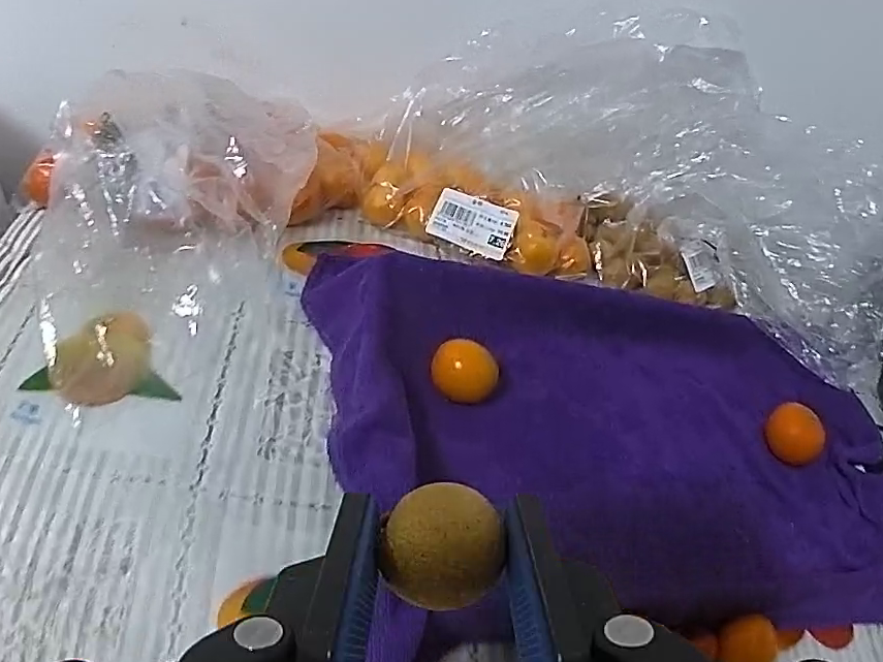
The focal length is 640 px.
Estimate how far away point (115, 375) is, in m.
0.293
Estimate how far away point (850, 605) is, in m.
0.268
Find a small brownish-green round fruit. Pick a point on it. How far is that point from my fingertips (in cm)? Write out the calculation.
Where the fingertips would meet: pixel (440, 515), depth ~ 13.1 cm
Small brownish-green round fruit: pixel (442, 545), depth ~ 10.6 cm
Ahead = object depth - fingertip depth = 10.6 - 13.1 = -2.5 cm
Right of the fingertips ~ 0.0 cm
Down from the fingertips ~ -0.1 cm
Distance = sqrt(ahead**2 + right**2 + down**2) = sqrt((-2.5)**2 + 0.0**2 + (-0.1)**2) = 2.5 cm
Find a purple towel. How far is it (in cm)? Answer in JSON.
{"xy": [616, 419], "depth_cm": 35.4}
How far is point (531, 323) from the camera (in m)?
0.385
